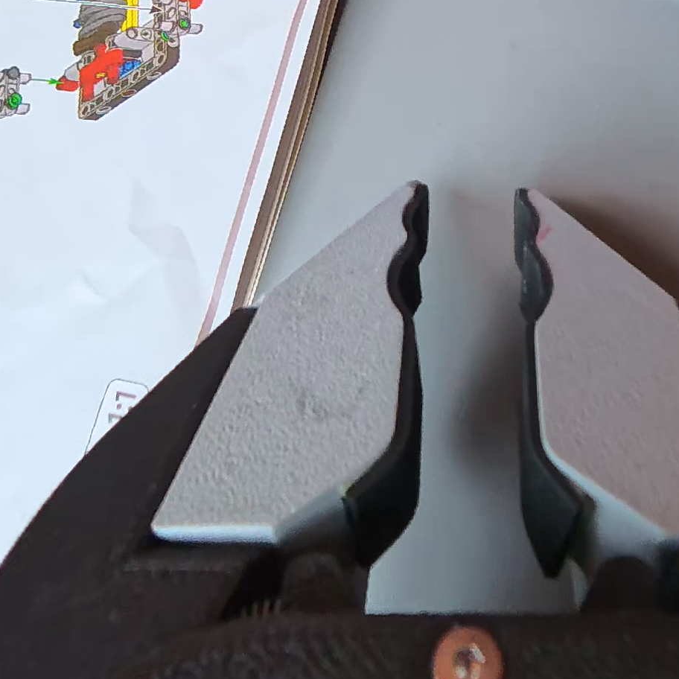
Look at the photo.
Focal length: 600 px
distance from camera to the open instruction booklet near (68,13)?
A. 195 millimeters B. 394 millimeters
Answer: A.
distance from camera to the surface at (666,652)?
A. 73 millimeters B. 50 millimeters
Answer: B.
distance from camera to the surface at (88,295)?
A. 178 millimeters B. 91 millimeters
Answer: A.
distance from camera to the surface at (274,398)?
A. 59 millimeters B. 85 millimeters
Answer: B.
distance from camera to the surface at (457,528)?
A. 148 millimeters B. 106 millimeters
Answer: A.
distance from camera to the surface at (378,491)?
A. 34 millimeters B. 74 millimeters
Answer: B.
